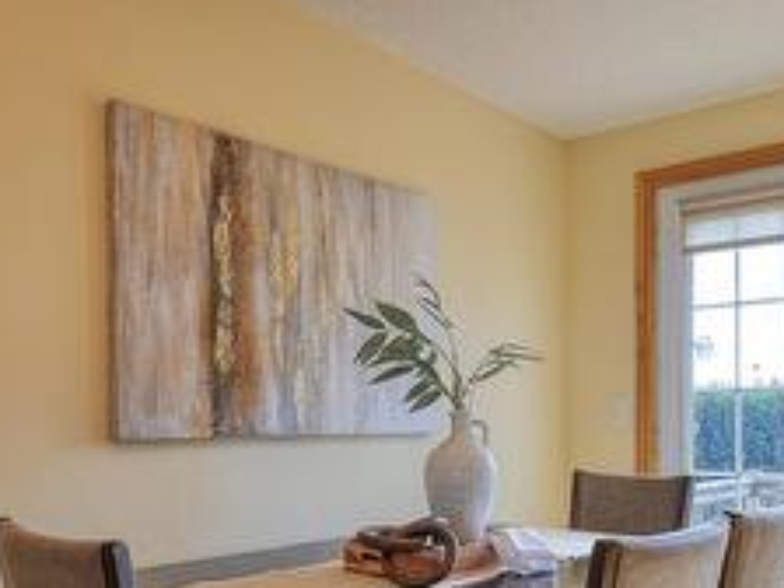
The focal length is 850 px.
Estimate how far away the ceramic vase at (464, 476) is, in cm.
207.4
